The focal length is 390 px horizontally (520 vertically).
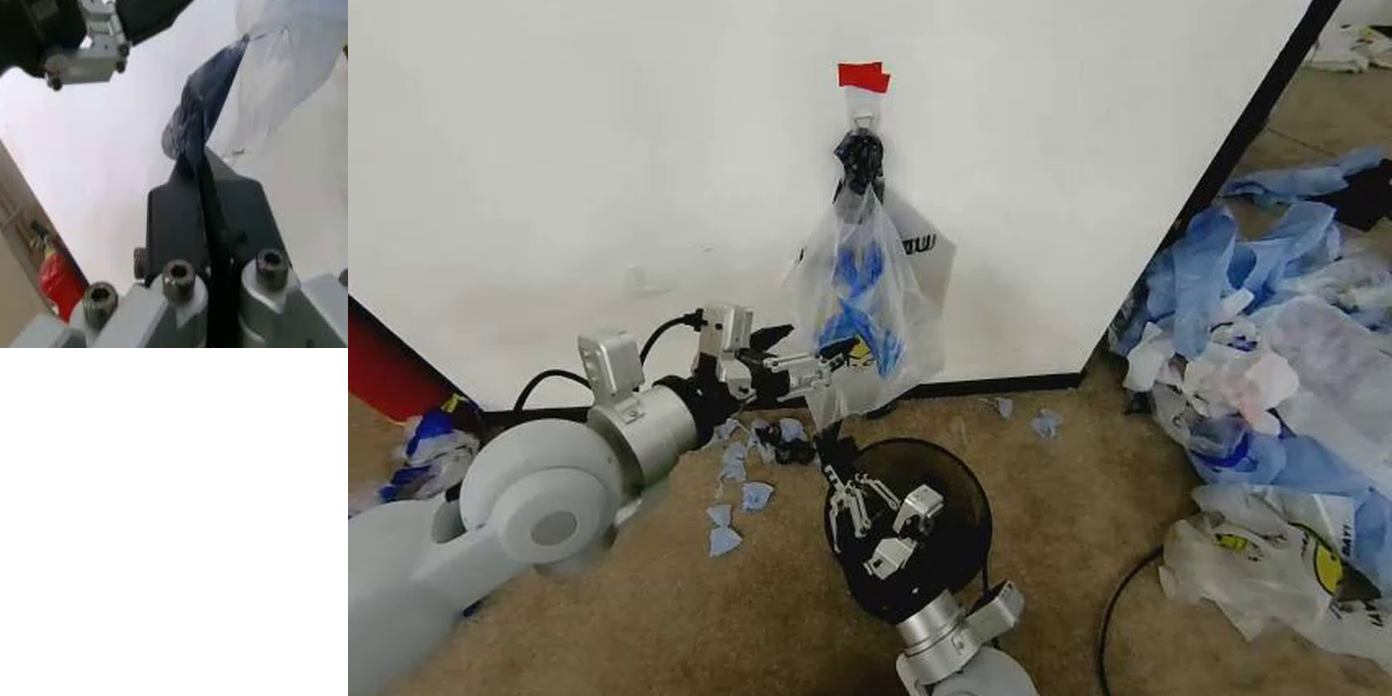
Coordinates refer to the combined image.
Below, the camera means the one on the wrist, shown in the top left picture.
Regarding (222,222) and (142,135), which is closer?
(222,222)

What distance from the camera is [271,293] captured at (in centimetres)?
9.4

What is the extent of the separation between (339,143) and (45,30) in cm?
36.9

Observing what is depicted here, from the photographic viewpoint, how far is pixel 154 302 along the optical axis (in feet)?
0.27

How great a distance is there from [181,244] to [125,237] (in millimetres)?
628

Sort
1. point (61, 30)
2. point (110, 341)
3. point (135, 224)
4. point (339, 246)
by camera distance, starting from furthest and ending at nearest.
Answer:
point (135, 224), point (339, 246), point (61, 30), point (110, 341)

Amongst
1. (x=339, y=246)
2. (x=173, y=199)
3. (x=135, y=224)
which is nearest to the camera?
(x=173, y=199)

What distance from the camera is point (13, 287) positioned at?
202.5cm

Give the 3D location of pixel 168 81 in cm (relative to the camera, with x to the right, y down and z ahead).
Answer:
(-0.8, -9.7, 54.0)

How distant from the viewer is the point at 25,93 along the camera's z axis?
27.99 inches

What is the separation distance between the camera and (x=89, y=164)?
2.280 feet

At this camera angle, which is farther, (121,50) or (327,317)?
(121,50)

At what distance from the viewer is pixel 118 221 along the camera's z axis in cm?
71.4

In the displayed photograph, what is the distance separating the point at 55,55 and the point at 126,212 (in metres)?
0.52

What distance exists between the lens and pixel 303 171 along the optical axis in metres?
0.49

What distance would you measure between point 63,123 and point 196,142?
1.970 feet

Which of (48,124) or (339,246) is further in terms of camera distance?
(48,124)

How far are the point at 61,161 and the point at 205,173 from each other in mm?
647

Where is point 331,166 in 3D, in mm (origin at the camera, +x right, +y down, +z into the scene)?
(187, -7, 466)

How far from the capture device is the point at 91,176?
0.71m

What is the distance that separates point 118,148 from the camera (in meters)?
0.64

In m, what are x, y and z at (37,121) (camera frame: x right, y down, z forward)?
(-0.261, -0.076, 0.723)

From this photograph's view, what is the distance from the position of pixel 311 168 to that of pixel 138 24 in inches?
12.91
